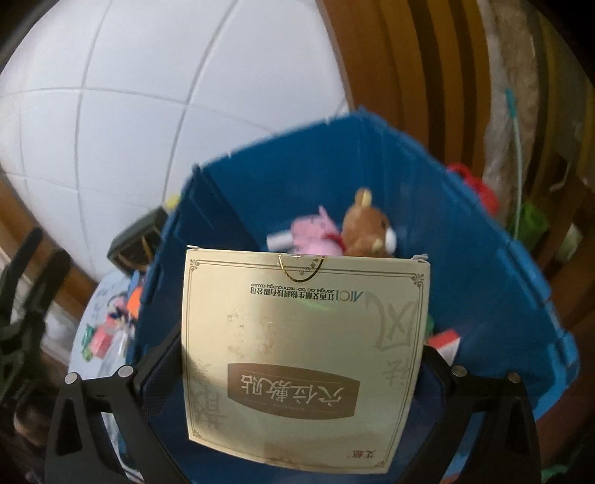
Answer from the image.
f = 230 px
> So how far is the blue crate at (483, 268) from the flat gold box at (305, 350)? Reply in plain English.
They're about 21.1 cm apart.
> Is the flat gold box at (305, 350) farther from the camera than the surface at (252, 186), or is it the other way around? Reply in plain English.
The surface at (252, 186), it's more distant.
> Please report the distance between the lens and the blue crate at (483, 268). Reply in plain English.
Its depth is about 17.2 cm.
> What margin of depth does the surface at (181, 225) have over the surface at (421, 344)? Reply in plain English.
Around 28.0 cm, I think.
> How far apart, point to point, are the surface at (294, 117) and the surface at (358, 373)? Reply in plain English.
I'd say 70.0 cm.
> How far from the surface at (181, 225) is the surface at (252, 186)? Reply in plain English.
roughly 24.7 cm
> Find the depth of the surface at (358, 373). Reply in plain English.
About 7.4 cm.
